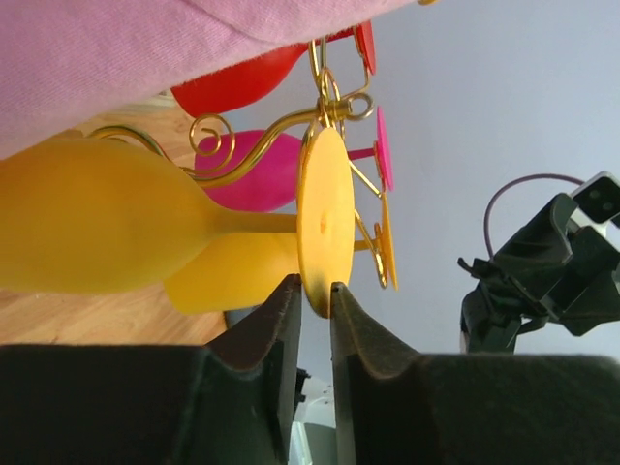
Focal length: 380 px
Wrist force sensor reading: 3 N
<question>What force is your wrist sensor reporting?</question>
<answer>3 N</answer>
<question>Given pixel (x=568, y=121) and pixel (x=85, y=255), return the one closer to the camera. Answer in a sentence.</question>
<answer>Pixel (x=568, y=121) and pixel (x=85, y=255) differ in depth, and the closer of them is pixel (x=85, y=255).</answer>
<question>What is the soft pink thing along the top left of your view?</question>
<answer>It is a piece of pink cloth.</answer>
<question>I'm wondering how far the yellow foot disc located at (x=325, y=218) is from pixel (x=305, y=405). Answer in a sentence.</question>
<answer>Pixel (x=305, y=405) and the yellow foot disc located at (x=325, y=218) sit about 529 mm from each other.</answer>
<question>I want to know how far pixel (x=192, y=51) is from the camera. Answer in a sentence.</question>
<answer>Pixel (x=192, y=51) appears at a camera distance of 90 mm.</answer>
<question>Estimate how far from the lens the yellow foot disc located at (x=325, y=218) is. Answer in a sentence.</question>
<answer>The image puts the yellow foot disc located at (x=325, y=218) at a depth of 147 mm.</answer>
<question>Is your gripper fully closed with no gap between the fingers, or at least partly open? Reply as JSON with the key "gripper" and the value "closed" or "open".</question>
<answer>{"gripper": "open"}</answer>
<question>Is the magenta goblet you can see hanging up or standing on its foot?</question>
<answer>Hanging up</answer>
